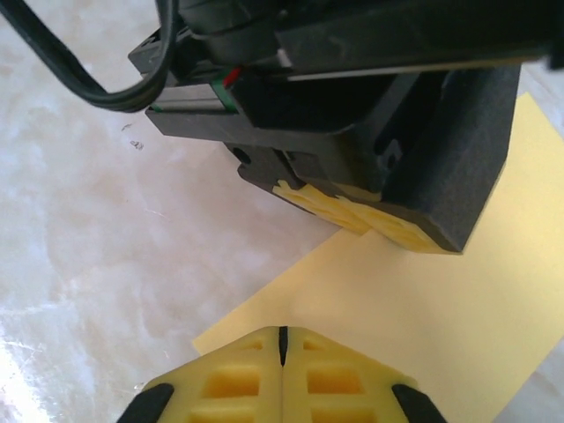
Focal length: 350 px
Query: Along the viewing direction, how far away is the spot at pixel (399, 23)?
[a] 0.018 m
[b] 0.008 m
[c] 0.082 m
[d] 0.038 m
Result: [d] 0.038 m
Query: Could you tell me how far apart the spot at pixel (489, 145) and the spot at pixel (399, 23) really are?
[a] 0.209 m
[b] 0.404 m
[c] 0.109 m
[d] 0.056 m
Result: [d] 0.056 m
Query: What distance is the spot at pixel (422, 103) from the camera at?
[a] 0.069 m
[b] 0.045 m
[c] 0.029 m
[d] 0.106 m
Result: [a] 0.069 m
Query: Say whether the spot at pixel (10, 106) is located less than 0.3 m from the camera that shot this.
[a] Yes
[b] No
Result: [a] Yes
